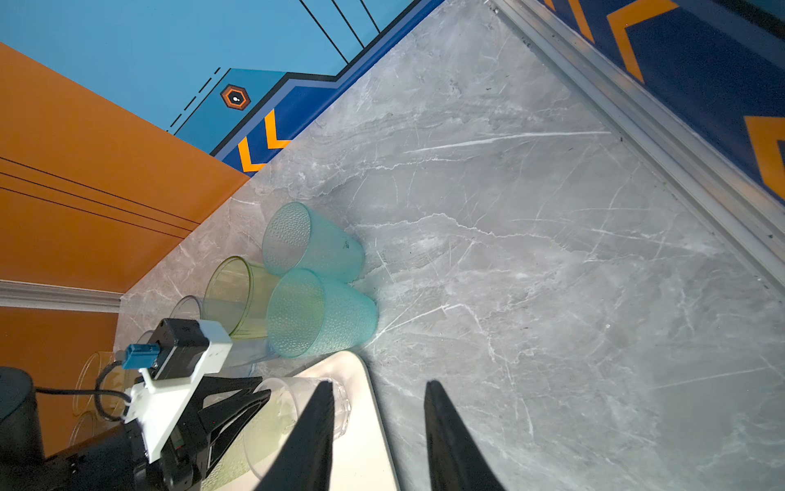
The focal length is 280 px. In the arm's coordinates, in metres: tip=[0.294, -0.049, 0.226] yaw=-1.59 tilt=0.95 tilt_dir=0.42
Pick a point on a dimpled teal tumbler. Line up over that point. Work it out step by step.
Dimpled teal tumbler: at (323, 318)
Where the gripper would land: (494, 363)
Offset right in the picture ≈ -0.121 m
Offset up in the picture ≈ 0.039 m
Picture right, in the arm's axes = (cos(yaw), sin(yaw)) = (cos(-1.59), sin(-1.59)) = (-0.019, -1.000)
Picture up, in the arm's axes = (-sin(yaw), cos(yaw)) = (1.000, -0.019)
Move = offset right × picture right + offset up × picture up = -0.121 × (-0.019, -1.000) + 0.039 × (1.000, -0.019) = (0.041, 0.120) m
Target = tip + move = (0.294, -0.049) + (0.041, 0.120) = (0.335, 0.071) m
Length of the move = √(0.041² + 0.120²) = 0.127 m
Already lined up (within 0.02 m)? 0.127 ≥ 0.02, so no
